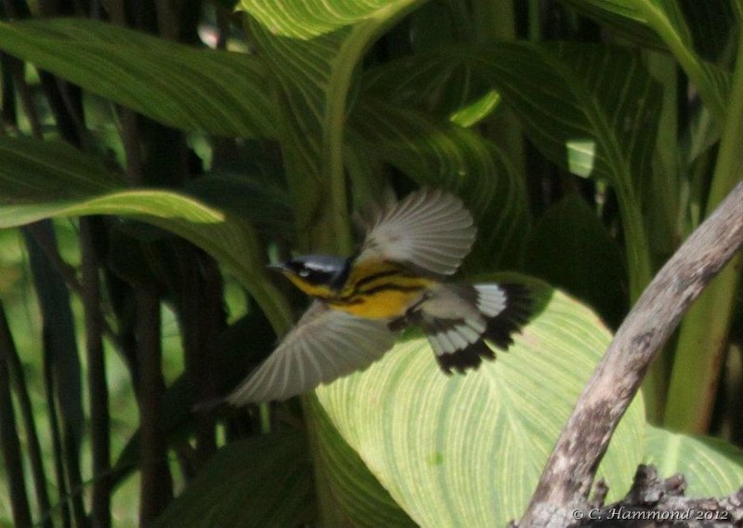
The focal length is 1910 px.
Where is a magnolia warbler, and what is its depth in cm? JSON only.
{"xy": [391, 301], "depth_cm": 87.9}
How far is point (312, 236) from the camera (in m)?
0.943
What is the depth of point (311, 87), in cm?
90.8
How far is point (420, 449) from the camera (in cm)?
85.7
